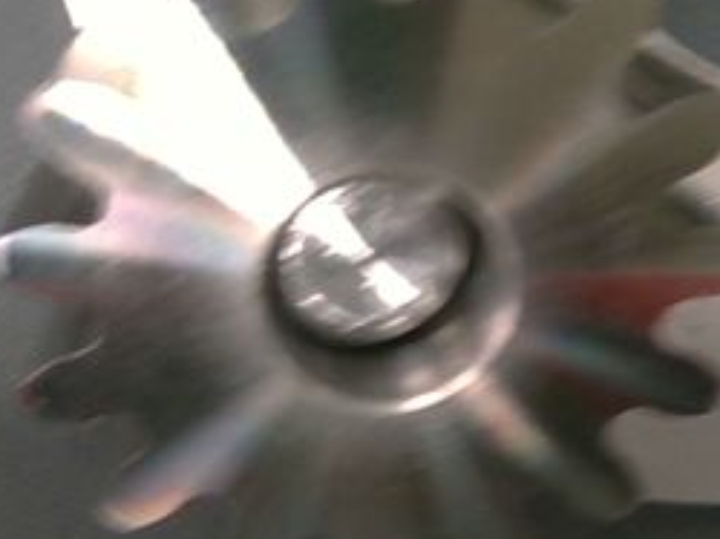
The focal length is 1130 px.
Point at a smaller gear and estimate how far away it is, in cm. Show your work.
Pixel: (375, 272)
Edge pixels: (75, 307), (702, 167)
Size in pixels = sqrt((702 - 75)^2 + (307 - 167)^2) = 642 px
Actual size: about 4.5 cm
Depth = focal length * actual size / size in pixels = 1130 * 4.5 / 642 = 7.9 cm
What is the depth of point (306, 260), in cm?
8.0
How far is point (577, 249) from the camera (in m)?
0.078
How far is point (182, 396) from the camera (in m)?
0.083
